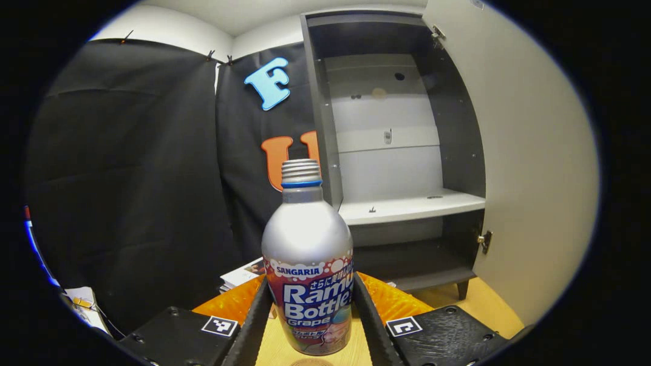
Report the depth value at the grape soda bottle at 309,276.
3.7 inches
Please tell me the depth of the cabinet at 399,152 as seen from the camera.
22.6 inches
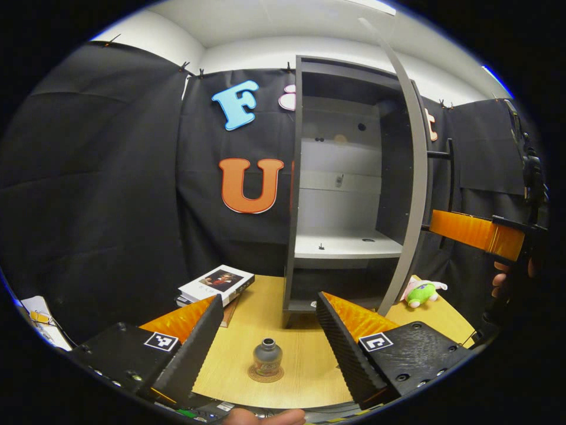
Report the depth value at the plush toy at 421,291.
20.4 inches
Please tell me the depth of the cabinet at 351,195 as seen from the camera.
26.6 inches
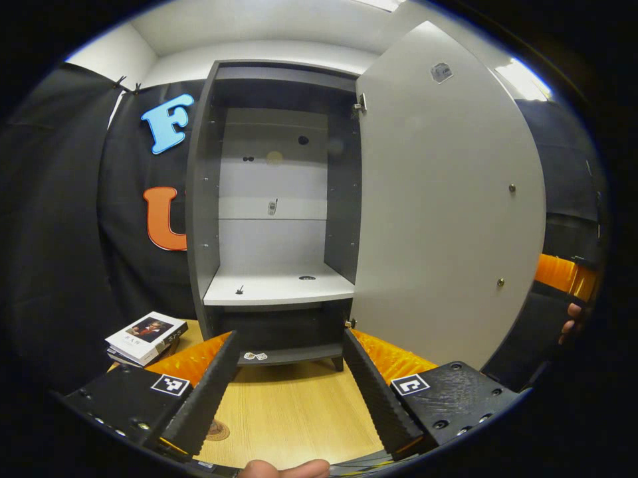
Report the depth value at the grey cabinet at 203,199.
15.3 inches
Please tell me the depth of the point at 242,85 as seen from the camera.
13.8 inches
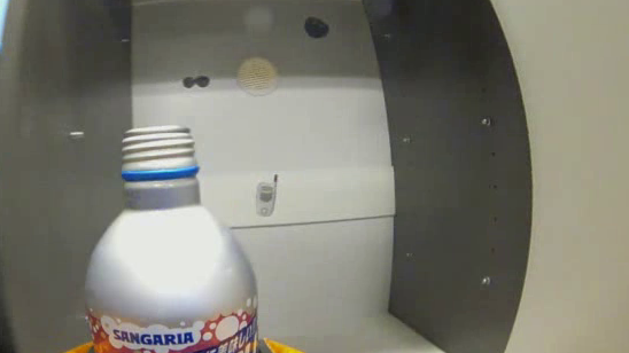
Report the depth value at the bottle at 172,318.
3.5 inches
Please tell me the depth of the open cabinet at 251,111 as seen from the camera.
17.7 inches
